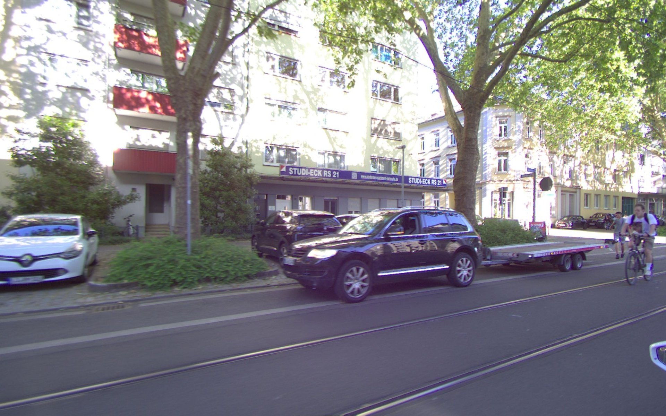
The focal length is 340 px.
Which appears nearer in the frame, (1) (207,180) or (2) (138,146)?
(1) (207,180)

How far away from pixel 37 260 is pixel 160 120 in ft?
44.0

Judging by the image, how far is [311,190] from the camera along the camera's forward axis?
2272cm

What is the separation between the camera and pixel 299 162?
22530 millimetres

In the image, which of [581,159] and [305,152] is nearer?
[305,152]

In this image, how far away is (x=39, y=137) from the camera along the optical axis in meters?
13.5

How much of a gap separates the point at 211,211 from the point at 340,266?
1280 cm

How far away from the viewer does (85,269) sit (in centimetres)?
851

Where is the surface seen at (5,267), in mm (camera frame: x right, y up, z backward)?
(-6167, -1016, -6380)

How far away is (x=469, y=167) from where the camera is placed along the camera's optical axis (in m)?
14.5

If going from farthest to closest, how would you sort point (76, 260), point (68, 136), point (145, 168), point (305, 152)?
point (305, 152) > point (145, 168) > point (68, 136) > point (76, 260)

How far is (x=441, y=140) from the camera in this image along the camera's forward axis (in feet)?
134

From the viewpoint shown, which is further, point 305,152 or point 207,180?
point 305,152

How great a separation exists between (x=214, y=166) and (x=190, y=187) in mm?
8521

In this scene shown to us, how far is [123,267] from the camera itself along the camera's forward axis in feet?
23.3

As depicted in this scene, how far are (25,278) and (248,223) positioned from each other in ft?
46.1

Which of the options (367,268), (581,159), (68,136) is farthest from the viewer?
(581,159)

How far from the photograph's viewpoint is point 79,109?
16496 mm

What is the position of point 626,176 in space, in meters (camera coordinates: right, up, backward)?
(42.00, 4.74, -49.22)

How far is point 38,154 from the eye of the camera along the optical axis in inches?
511

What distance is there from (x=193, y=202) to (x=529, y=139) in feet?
122

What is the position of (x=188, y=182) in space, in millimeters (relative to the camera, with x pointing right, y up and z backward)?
(-3841, 713, -8900)

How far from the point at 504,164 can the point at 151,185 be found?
36198 mm
